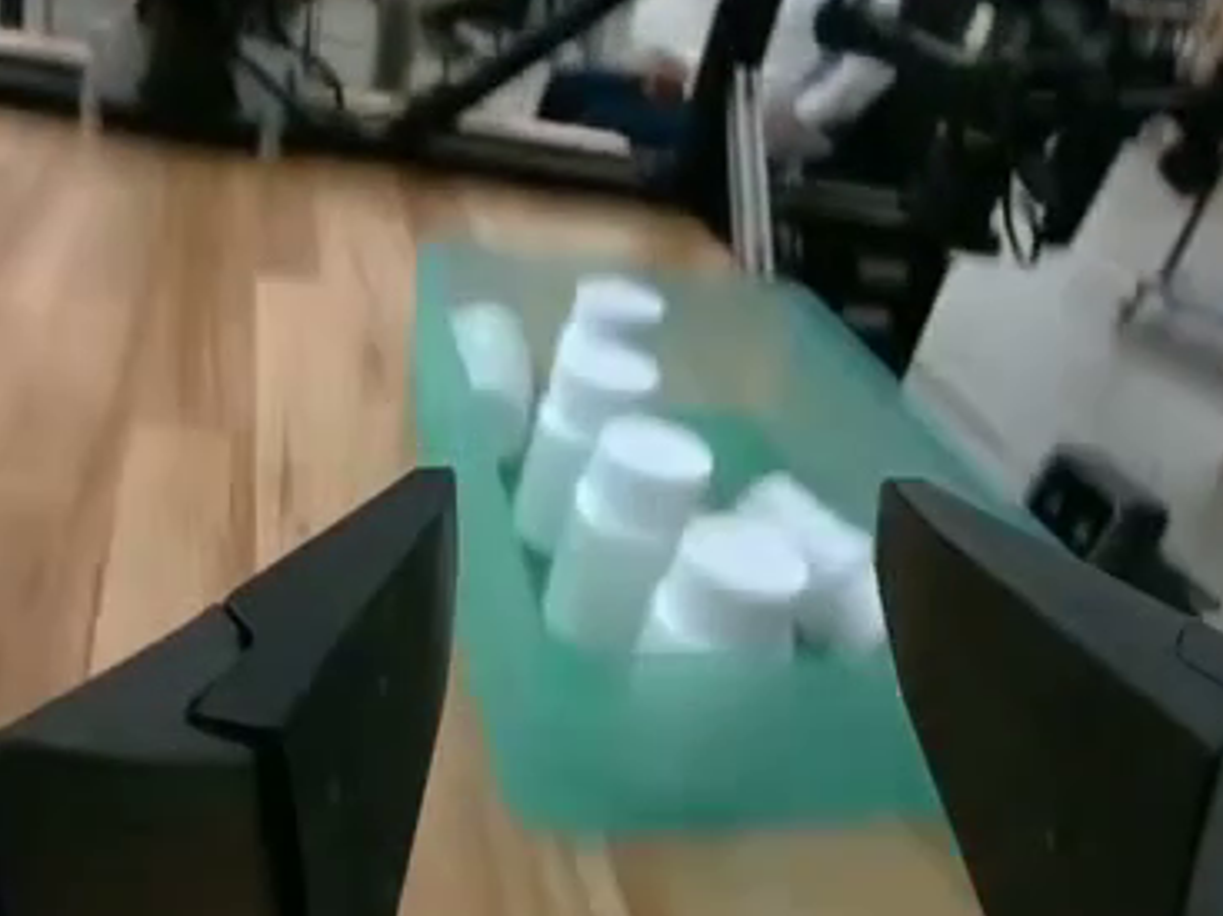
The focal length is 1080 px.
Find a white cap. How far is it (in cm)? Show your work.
Position in the image: (648, 474)
Opposite edges: (593, 456), (700, 492)
Apparent span = √((700 - 593)² + (492 - 456)²) = 113 px
True span ≈ 3.4 cm
Depth = focal length × true span / apparent span = 1080 × 3.4 / 113 = 32.5 cm
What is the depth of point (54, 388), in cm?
40.9
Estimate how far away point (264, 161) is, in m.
0.695
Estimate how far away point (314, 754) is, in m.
0.065
